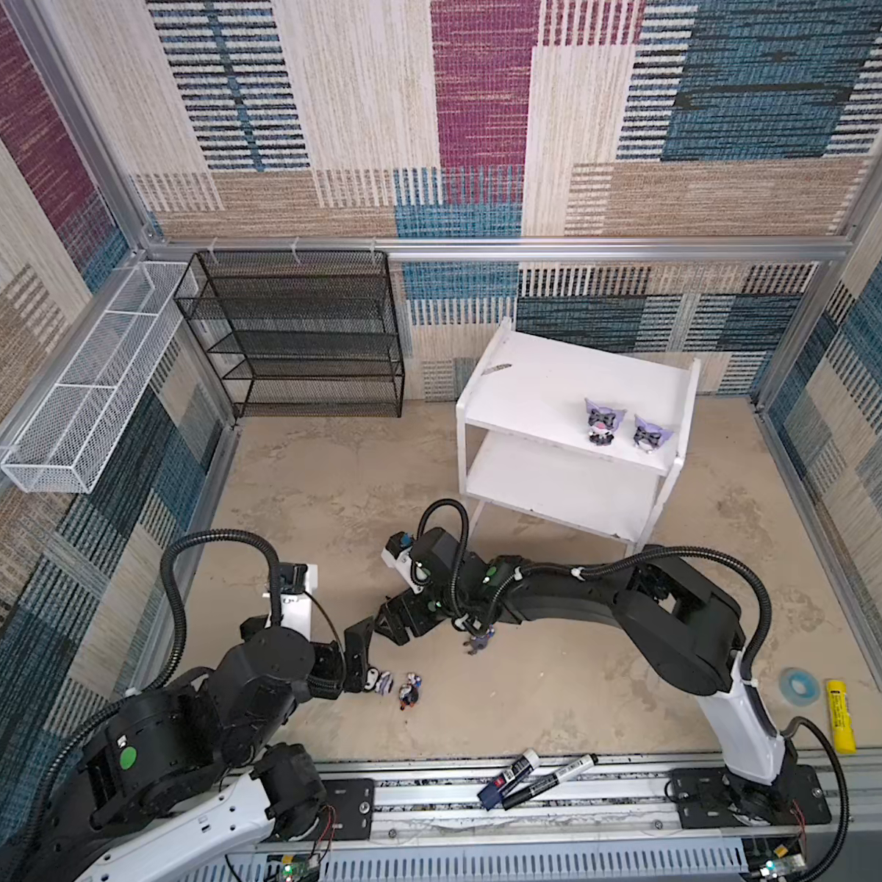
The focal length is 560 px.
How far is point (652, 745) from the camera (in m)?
0.800
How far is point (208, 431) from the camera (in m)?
1.203
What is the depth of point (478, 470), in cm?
91.8
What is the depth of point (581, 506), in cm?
86.6
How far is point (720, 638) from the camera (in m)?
0.538
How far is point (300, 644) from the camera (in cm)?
48.9
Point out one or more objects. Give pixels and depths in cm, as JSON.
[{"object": "purple hood Kuromi figure", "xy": [647, 436], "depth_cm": 68.0}, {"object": "black wire mesh shelf", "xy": [291, 342], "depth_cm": 114.0}]
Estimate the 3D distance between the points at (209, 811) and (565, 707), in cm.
48.3
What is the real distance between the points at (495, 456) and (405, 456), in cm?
28.2
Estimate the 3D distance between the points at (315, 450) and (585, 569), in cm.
73.6
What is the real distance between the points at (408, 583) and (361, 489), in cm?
32.2
